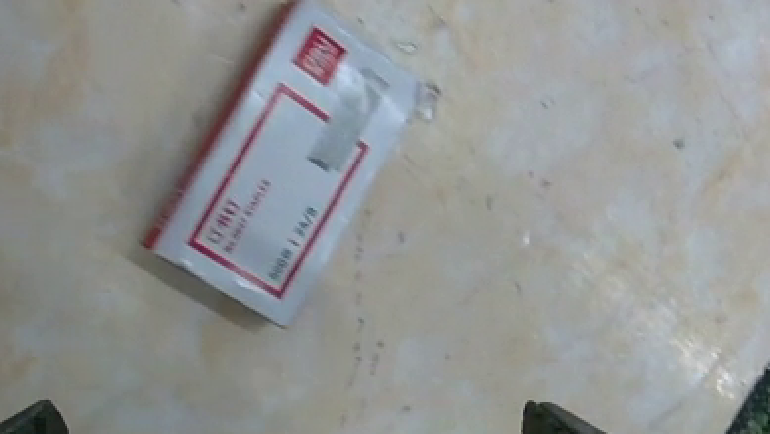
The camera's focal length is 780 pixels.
The red-and-white box measures 38mm across.
Lengthwise, the red-and-white box comes in at around 68mm.
The image puts the red-and-white box at a depth of 180mm.
